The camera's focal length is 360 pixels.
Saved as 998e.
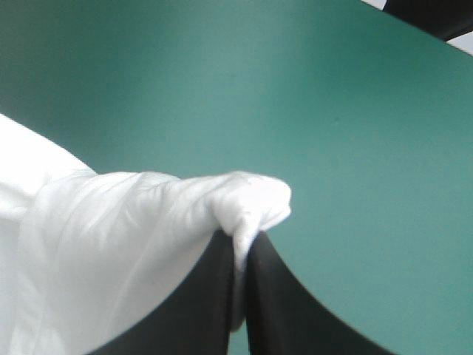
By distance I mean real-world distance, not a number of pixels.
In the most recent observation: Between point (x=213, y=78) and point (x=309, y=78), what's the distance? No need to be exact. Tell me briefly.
9 cm
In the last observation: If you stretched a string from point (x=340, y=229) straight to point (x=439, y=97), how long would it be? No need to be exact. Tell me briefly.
Roughly 18 cm in a straight line.
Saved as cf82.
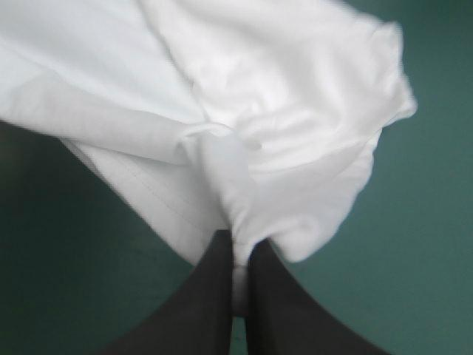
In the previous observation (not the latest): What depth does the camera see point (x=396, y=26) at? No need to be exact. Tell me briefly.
38 cm from the camera.
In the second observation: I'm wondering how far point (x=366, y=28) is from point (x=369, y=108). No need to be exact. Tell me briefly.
About 8 cm.
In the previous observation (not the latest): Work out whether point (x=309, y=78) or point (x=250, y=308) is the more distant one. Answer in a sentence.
Point (x=309, y=78) is deeper.
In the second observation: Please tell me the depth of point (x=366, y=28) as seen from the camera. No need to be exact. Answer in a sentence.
The camera is 33 cm from point (x=366, y=28).
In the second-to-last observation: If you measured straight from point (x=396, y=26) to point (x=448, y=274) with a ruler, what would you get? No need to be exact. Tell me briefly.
About 24 cm.
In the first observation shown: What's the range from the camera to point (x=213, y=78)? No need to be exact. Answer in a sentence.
It's roughly 32 cm from the lens.
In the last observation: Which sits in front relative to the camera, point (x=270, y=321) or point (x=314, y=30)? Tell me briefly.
Point (x=270, y=321), it seems.
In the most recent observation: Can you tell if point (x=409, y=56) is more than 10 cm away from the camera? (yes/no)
yes
